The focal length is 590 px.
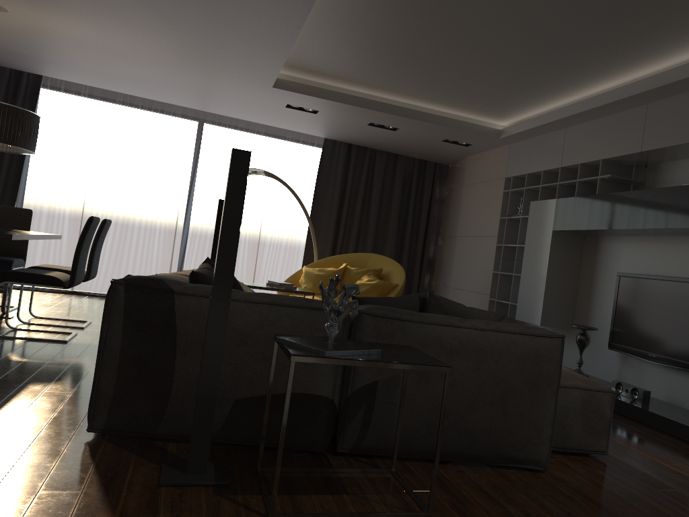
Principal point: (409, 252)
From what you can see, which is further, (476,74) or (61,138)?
(61,138)

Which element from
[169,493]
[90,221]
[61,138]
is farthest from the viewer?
[61,138]

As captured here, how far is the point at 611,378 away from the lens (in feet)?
17.7

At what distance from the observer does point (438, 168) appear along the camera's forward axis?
8.99m

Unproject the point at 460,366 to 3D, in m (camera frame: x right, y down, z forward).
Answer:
(0.24, 0.53, 2.77)

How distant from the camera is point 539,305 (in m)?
5.94

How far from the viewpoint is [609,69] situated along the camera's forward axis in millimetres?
4733

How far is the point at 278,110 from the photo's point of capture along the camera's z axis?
272 inches

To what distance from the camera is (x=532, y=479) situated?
9.08 ft

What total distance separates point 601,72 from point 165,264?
5.86 meters

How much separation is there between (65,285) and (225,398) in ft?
8.58

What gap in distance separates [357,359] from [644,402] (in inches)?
129

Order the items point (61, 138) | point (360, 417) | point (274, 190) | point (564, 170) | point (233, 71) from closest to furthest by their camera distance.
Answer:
point (360, 417) < point (233, 71) < point (564, 170) < point (61, 138) < point (274, 190)

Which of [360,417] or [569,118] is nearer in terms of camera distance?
[360,417]

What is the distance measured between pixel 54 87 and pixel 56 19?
2849 mm

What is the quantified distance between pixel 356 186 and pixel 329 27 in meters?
3.98

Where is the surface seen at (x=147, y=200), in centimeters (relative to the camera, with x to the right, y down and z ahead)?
(-340, -67, 767)

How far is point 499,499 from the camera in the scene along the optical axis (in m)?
2.47

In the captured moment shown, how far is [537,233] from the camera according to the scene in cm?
616

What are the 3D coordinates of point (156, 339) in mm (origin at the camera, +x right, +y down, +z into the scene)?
(-1086, 373, 2539)

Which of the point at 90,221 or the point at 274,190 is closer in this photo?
the point at 90,221

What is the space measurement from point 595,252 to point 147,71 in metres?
4.83

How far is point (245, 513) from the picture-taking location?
2018 mm
